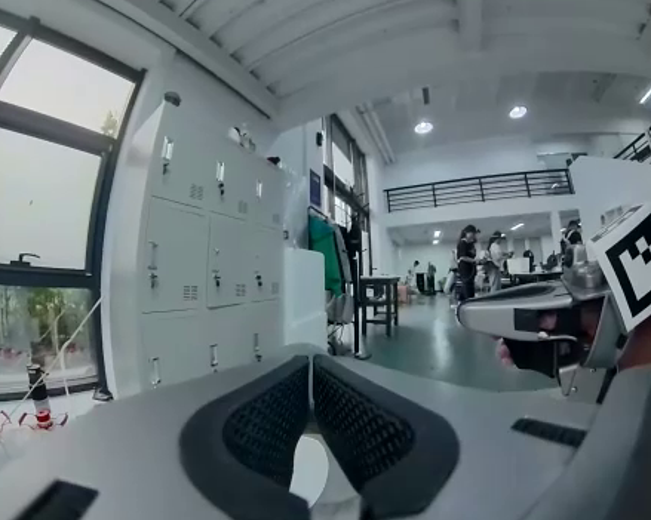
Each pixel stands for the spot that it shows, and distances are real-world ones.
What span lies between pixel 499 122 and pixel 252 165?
277.51 inches

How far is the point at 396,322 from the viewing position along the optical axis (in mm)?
3373

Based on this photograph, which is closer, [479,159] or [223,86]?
[223,86]

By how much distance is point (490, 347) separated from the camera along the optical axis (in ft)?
7.225

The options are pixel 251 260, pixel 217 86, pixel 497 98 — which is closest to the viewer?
pixel 251 260

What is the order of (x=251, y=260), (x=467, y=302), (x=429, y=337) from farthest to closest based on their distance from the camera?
(x=429, y=337) → (x=251, y=260) → (x=467, y=302)

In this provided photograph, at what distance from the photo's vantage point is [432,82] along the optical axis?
4.791ft

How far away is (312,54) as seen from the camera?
1516 mm

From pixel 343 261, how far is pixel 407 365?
48.47 inches

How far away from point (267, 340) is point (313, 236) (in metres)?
1.259

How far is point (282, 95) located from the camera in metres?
2.003

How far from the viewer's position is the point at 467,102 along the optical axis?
4.402m

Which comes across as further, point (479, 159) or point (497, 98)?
point (479, 159)

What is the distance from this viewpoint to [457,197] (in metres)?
5.707

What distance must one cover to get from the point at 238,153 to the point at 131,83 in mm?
1153

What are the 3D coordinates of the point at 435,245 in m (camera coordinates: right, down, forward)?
(3.103, -0.396, 6.025)

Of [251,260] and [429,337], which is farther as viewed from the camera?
[429,337]

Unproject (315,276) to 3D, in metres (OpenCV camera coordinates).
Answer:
(-0.082, 0.130, 1.768)

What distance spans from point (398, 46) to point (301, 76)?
3.053ft

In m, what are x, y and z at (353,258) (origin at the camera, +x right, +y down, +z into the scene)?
(0.294, -0.015, 2.323)

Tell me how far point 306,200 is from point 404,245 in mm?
4943

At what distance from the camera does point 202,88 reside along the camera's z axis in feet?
4.361

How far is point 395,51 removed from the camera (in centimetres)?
138.6
